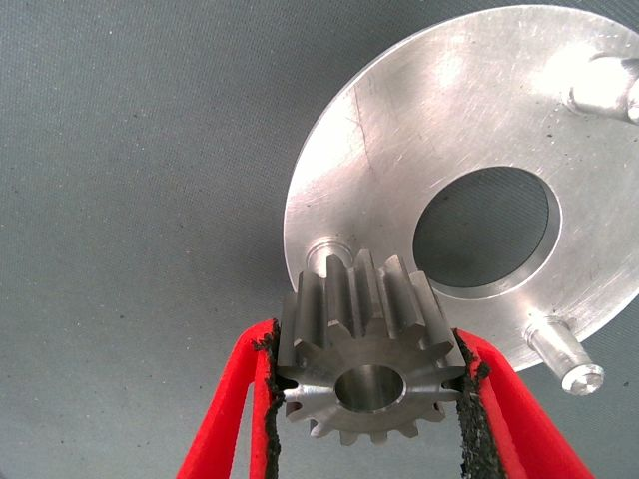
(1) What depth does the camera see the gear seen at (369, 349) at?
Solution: Roughly 7.9 centimeters from the viewpoint.
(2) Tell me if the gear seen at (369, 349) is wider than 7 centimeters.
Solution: No.
